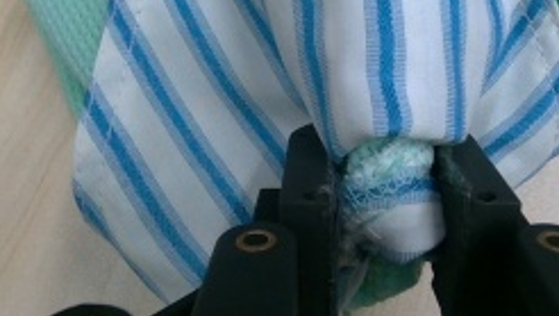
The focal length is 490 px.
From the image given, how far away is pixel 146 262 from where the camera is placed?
0.371 ft

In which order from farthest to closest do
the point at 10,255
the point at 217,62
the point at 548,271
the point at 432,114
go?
1. the point at 10,255
2. the point at 217,62
3. the point at 432,114
4. the point at 548,271

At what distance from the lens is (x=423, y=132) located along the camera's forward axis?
0.08 m

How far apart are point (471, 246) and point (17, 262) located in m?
0.12

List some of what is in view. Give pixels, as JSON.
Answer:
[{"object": "striped cloth", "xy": [330, 30]}]

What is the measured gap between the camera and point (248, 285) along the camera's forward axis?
2.49 inches

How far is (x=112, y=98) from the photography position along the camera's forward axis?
0.389 ft

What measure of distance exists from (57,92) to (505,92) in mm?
127

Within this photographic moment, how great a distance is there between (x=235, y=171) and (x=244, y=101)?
16 millimetres

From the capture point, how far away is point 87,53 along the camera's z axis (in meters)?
0.13

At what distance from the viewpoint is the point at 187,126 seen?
11.4 cm

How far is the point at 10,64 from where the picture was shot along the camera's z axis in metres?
0.16

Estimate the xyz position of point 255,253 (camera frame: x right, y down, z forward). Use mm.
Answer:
(-3, 13, 70)

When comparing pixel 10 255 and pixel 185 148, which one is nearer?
pixel 185 148

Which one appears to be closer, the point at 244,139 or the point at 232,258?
the point at 232,258

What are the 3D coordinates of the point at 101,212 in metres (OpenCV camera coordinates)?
(-0.039, 0.012, 0.114)

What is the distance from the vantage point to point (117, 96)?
0.12m
